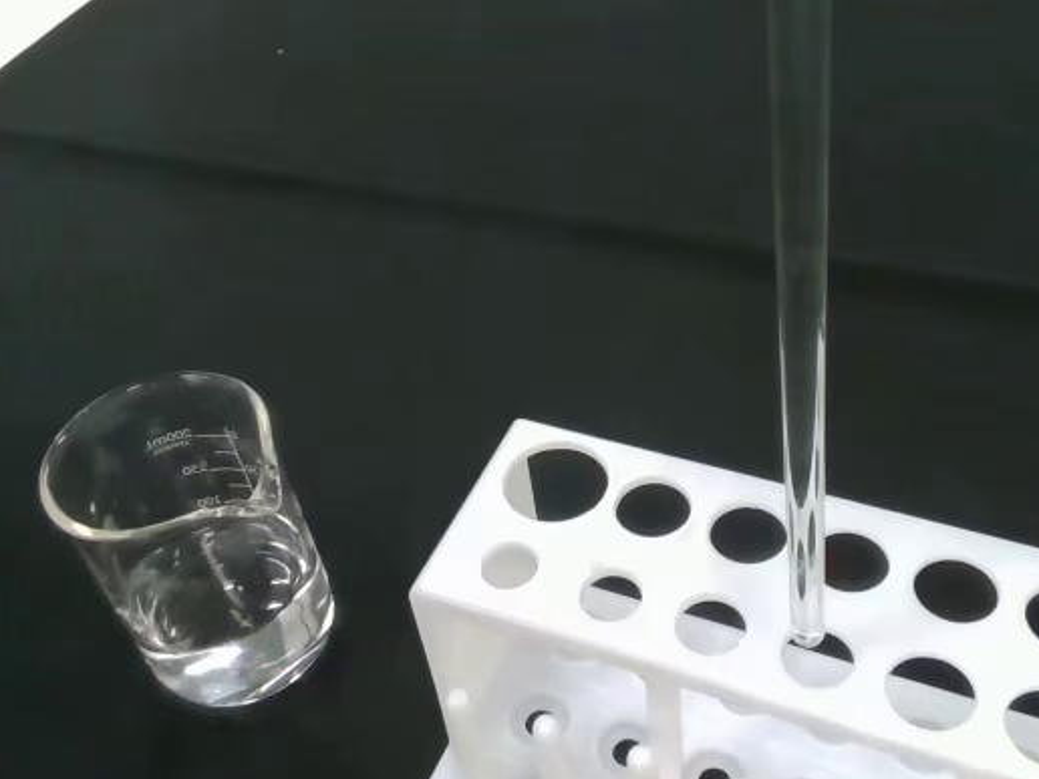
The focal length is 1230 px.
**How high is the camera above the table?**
~14.2 in

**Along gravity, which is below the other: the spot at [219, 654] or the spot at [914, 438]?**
the spot at [914, 438]

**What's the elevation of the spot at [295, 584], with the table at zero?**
~1.3 in

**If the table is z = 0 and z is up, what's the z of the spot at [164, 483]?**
~2.1 in

